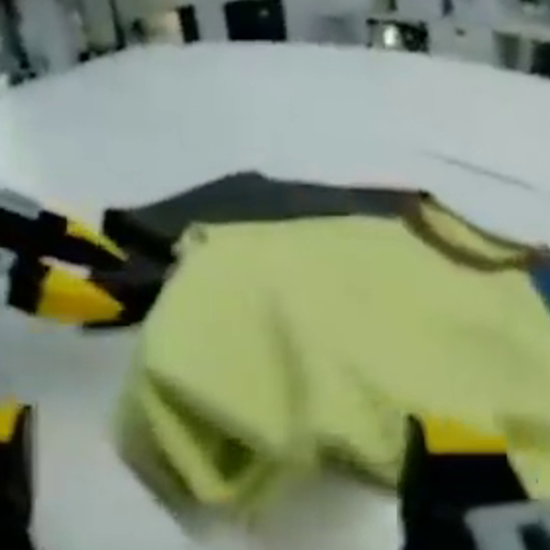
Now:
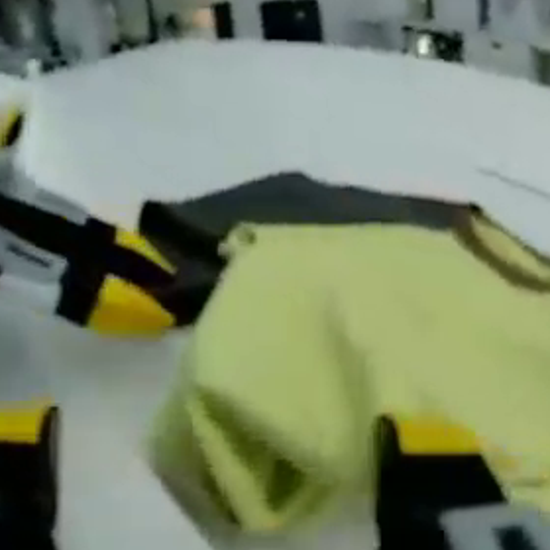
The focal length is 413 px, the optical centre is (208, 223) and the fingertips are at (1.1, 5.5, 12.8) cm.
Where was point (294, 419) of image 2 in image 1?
[244, 402]
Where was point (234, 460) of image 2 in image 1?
[186, 440]
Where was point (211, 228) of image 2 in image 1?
[164, 230]
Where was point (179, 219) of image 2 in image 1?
[136, 222]
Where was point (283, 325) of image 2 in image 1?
[227, 315]
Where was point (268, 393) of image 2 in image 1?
[218, 380]
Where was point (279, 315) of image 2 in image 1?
[223, 306]
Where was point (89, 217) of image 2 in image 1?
[42, 211]
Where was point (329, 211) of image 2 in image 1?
[280, 207]
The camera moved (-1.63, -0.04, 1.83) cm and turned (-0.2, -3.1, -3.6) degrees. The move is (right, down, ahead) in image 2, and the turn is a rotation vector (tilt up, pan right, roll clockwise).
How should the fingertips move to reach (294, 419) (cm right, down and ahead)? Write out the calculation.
In image 1: (244, 402)
Lens distortion: too large to triangulate
Depth ≈ 14.0 cm
Right of the camera ≈ 3.2 cm
Down from the camera ≈ 7.3 cm
From the fingertips = (right, down, depth) - fingertips = (3.2, 7.3, 14.0) - (1.1, 5.5, 12.8) = (2.1, 1.8, 1.2) cm
Would the fingertips close on that exact spot? maybe
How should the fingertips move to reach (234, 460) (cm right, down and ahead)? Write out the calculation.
In image 1: (186, 440)
Lens distortion: too large to triangulate
Depth ≈ 14.1 cm
Right of the camera ≈ 1.0 cm
Down from the camera ≈ 9.2 cm
From the fingertips = (right, down, depth) - fingertips = (1.0, 9.2, 14.1) - (1.1, 5.5, 12.8) = (-0.1, 3.7, 1.3) cm
Would the fingertips close on that exact spot? no
